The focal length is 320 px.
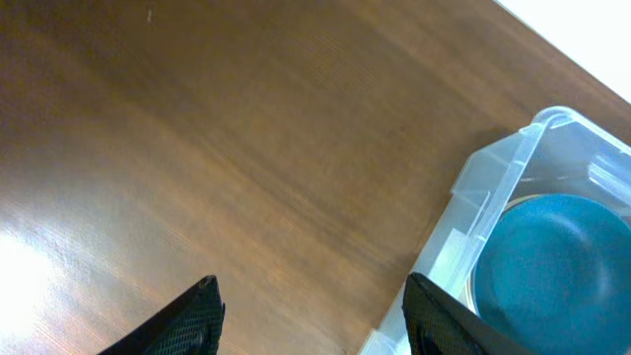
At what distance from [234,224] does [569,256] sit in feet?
1.40

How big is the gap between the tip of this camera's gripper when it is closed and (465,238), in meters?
0.25

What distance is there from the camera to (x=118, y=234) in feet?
1.27

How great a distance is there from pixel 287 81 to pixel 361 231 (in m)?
0.22

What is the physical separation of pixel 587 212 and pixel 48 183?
64.2 cm

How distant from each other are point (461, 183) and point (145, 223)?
0.40m

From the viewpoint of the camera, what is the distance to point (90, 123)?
39.6 centimetres

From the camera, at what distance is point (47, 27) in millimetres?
402

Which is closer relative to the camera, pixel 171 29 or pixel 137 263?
pixel 137 263

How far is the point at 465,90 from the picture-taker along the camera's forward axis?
17.55 inches

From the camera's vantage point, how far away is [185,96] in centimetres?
41.0

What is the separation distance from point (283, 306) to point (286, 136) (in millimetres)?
215

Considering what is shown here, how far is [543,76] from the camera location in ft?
1.50

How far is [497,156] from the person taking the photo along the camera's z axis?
13.38 inches

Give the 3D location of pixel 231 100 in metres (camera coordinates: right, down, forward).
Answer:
(-0.111, -0.102, 0.415)

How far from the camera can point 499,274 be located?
40.1 cm

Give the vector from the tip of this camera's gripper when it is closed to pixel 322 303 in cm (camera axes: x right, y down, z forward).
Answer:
(0.9, 12.4, 30.8)

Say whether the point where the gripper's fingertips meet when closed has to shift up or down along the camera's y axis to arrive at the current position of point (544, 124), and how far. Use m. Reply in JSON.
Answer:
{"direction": "up", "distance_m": 0.084}

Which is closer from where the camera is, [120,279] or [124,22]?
[120,279]

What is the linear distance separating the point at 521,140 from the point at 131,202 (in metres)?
0.44

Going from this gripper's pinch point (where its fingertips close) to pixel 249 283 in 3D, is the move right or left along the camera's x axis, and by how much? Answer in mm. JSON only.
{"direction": "left", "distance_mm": 82}

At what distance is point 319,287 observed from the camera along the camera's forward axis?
0.41 meters

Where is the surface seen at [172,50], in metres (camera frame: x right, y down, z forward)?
(-0.188, -0.166, 0.413)

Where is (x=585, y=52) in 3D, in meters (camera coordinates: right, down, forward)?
(0.380, -0.178, 0.448)
